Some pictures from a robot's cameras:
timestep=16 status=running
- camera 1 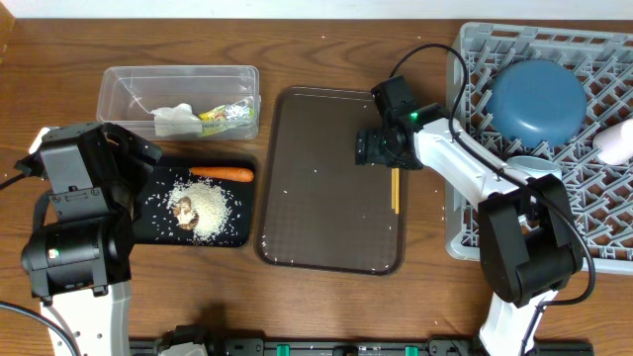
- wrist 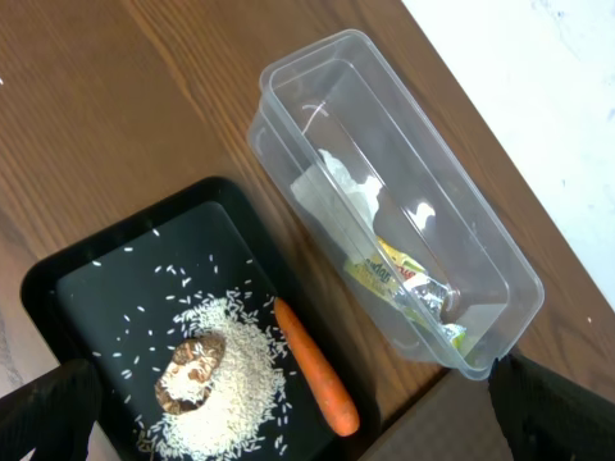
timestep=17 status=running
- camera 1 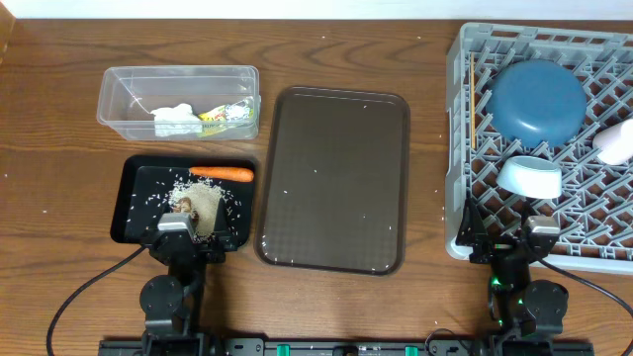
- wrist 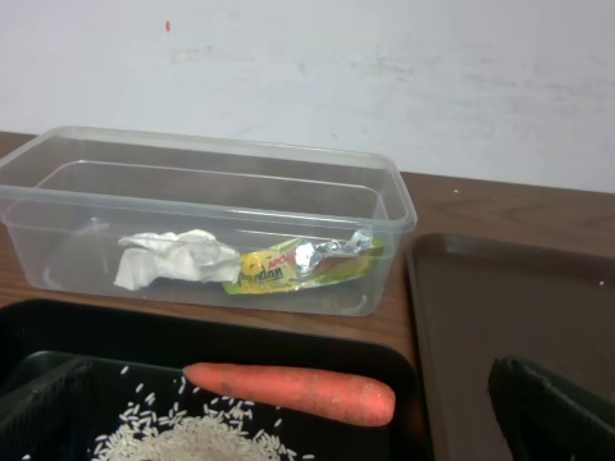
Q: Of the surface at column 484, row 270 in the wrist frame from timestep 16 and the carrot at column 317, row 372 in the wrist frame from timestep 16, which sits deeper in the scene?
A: the surface at column 484, row 270 in the wrist frame from timestep 16
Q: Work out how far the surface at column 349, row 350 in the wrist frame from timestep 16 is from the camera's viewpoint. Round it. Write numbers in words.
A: forty-two centimetres
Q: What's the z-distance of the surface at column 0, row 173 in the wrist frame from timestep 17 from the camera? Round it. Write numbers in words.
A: thirty centimetres
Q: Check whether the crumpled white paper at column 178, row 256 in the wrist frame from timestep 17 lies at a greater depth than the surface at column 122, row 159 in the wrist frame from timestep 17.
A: no
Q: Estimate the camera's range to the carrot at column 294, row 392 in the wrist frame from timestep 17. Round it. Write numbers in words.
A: twenty-six centimetres
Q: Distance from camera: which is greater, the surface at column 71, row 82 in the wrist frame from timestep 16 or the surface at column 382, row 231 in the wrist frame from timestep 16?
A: the surface at column 382, row 231 in the wrist frame from timestep 16
